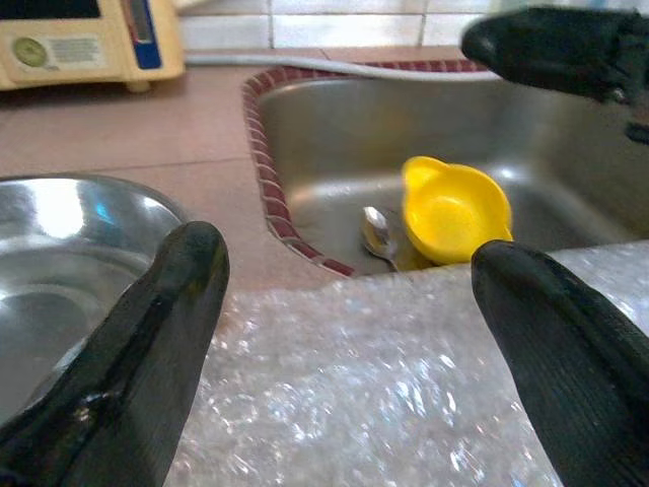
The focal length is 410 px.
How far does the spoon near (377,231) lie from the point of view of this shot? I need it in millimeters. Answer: approximately 432 millimeters
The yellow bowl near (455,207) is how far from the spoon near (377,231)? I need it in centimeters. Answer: approximately 8.2 centimeters
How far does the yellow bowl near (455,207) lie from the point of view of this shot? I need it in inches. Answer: approximately 16.3 inches
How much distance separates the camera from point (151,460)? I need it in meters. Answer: approximately 0.065 meters
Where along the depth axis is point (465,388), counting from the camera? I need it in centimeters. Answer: approximately 11.4 centimeters
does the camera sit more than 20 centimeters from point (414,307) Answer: no
